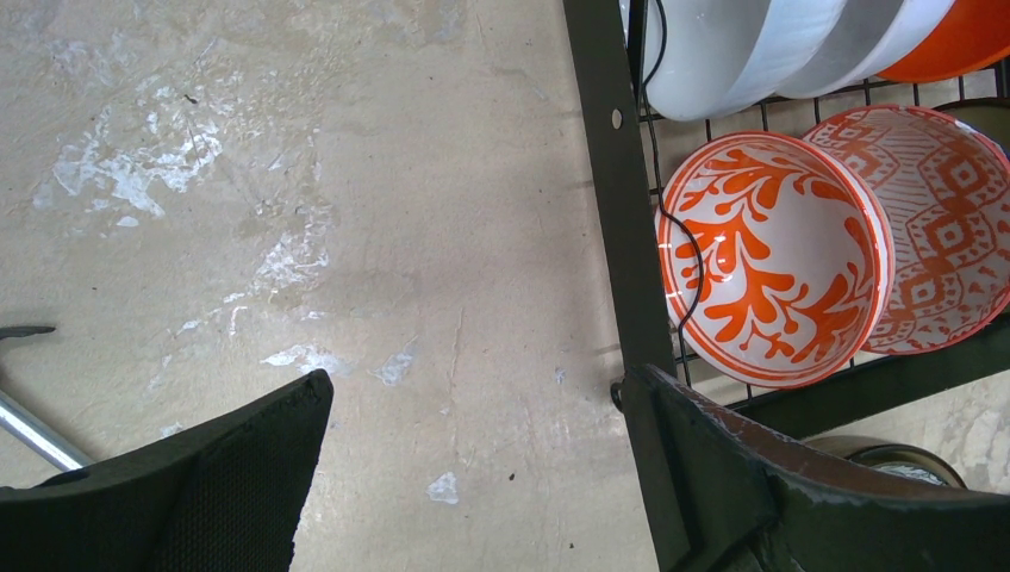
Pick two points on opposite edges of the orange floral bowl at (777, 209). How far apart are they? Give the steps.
Actual size ≈ 11.0 cm
Edges: (758, 132), (796, 386)
Size in pixels = √((796 - 758)² + (386 - 132)²) = 257 px
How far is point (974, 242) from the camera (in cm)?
21.7
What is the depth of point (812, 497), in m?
0.07
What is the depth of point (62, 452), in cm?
21.8
